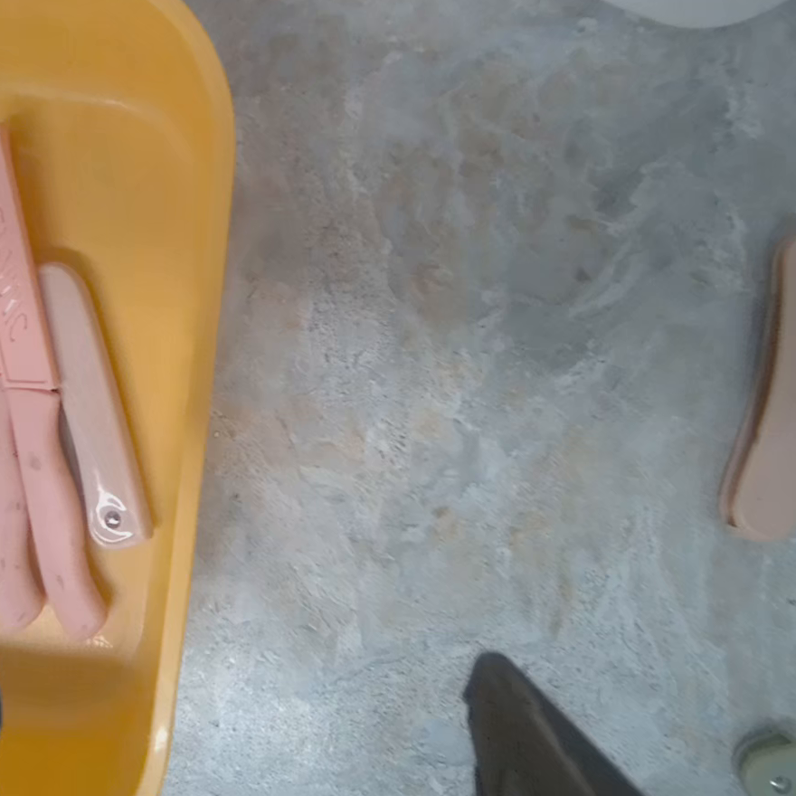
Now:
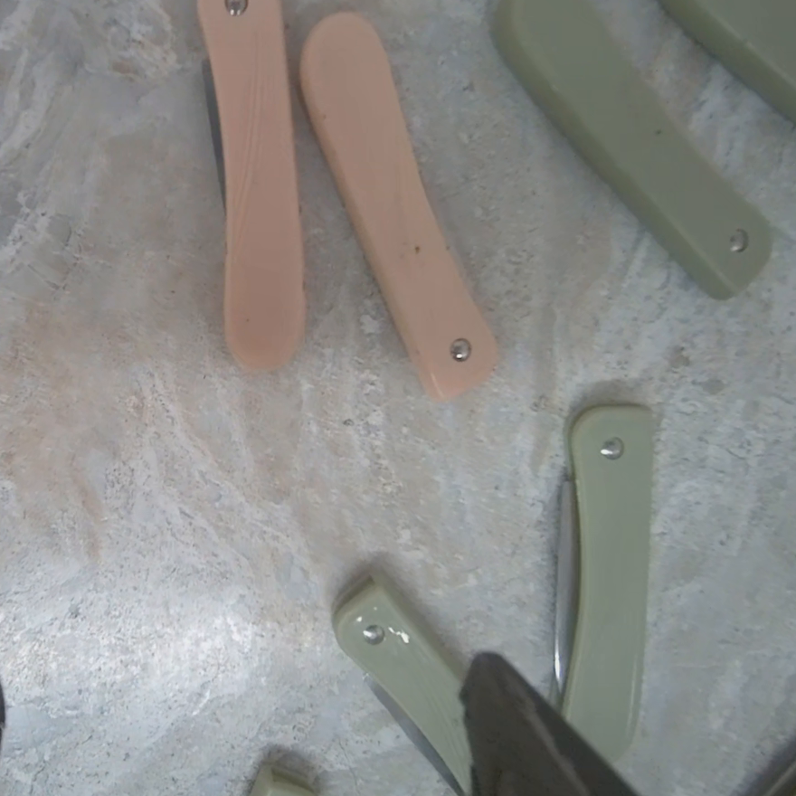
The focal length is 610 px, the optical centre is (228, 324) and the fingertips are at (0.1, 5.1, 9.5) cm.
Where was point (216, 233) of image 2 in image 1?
[733, 420]
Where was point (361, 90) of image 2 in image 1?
out of view
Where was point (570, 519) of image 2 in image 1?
out of view
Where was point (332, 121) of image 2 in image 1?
out of view
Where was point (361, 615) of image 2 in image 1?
[776, 766]
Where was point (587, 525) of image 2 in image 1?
out of view
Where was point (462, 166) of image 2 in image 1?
out of view
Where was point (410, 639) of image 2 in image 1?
out of view
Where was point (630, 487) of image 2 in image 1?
out of view
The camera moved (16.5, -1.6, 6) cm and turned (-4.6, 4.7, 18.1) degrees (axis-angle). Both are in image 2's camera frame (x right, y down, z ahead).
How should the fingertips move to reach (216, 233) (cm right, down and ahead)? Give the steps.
In image 1: (733, 420)
Lens distortion: small
Corrected for the turn = (733, 420) rotated by (4.6, -4.7, -18.1) degrees = (652, 223)
Parallax in x = 652 - 216 = 436 px
Pixels from centre = 652 - 228 = 424 px
Depth = (focal length * move right - pixels from centre * move ahead) / parallax = (610 * 16.5 - 424 * 6) / 436 = (10065 - 2544) / 436 = 7521 / 436 = 17.2 cm
Right of the camera ≈ -0.3 cm
Down from the camera ≈ -2.4 cm
Offset = (right, down, depth) - fingertips = (-0.3, -2.4, 17.2) - (0.1, 5.1, 9.5) = (-0.4, -7.5, 7.7) cm
Would the fingertips close on that exact spot? no
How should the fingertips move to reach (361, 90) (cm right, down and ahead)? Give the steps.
In image 1: out of view, so can't triangulate
Estimated depth ≈ 16.0 cm
Right of the camera ≈ 3.5 cm
Down from the camera ≈ -5.7 cm
Offset = (right, down, depth) - fingertips = (3.5, -5.7, 16.0) - (0.1, 5.1, 9.5) = (3.4, -10.8, 6.5) cm
Would the fingertips close on that exact spot? no
